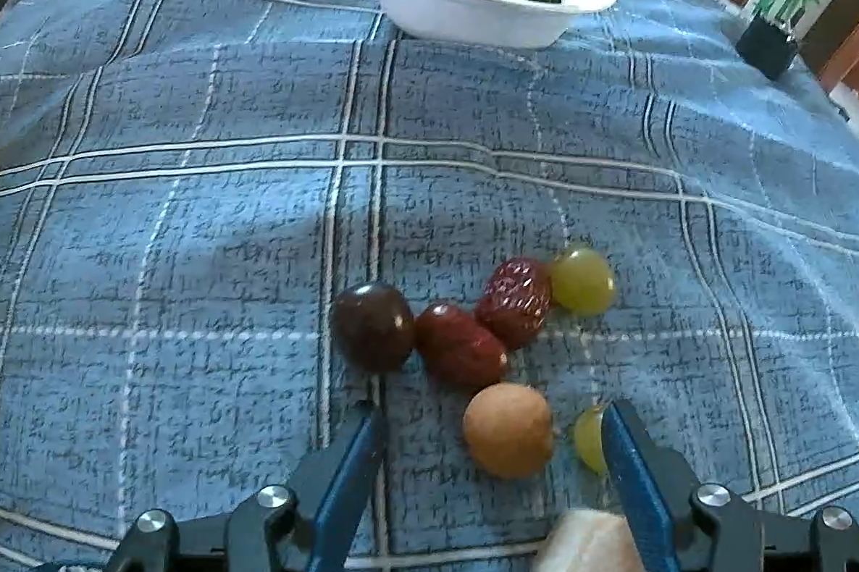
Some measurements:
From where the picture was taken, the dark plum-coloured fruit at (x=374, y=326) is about 117 millimeters away.
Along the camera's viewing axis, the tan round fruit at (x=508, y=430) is 116 millimeters out.
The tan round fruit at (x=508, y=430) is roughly 25 millimeters across.
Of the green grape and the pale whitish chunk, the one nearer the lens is the pale whitish chunk.
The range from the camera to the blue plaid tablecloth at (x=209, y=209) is 137 millimeters.
